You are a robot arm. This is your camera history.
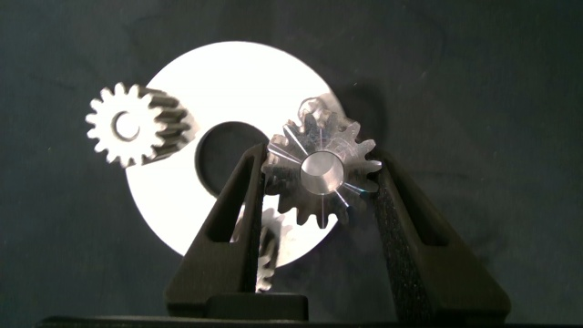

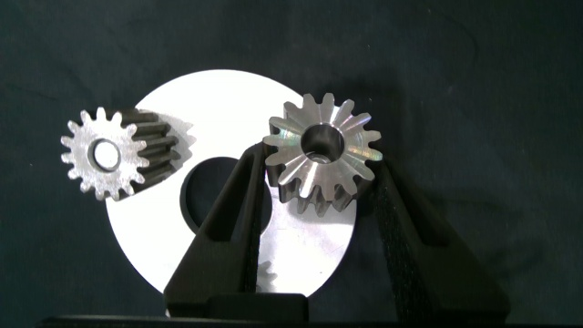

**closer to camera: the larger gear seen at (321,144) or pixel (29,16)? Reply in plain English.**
Between pixel (29,16) and the larger gear seen at (321,144), the nearer to the camera turns out to be the larger gear seen at (321,144).

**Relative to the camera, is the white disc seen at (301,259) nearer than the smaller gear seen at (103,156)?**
Nope

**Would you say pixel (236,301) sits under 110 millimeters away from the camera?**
Yep

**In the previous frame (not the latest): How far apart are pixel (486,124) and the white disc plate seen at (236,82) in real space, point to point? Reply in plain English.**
The real-world distance between pixel (486,124) and the white disc plate seen at (236,82) is approximately 147 millimeters.

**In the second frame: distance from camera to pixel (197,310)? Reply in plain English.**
The depth at pixel (197,310) is 64 millimeters.

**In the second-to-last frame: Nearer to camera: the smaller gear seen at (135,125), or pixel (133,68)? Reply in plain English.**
Weighing the smaller gear seen at (135,125) against pixel (133,68) for camera distance, the nearer is the smaller gear seen at (135,125).

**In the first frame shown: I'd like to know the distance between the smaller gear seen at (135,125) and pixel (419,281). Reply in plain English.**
The estimated distance from pixel (419,281) to the smaller gear seen at (135,125) is 144 millimeters.

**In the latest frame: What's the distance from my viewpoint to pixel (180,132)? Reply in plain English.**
Pixel (180,132) appears at a camera distance of 150 millimeters.

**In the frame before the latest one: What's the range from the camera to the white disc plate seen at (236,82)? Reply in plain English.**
The white disc plate seen at (236,82) has a depth from the camera of 166 millimeters.

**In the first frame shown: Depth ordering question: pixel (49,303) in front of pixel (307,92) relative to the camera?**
Nope

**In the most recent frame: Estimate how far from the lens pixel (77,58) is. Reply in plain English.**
Relative to the camera, pixel (77,58) sits at a depth of 157 millimeters.

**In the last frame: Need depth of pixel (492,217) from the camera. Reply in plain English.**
Looking through the camera, pixel (492,217) is about 156 millimeters away.

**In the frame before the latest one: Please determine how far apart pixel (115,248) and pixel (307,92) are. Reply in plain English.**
Measured in 3D, the distance from pixel (115,248) to pixel (307,92) is 164 millimeters.

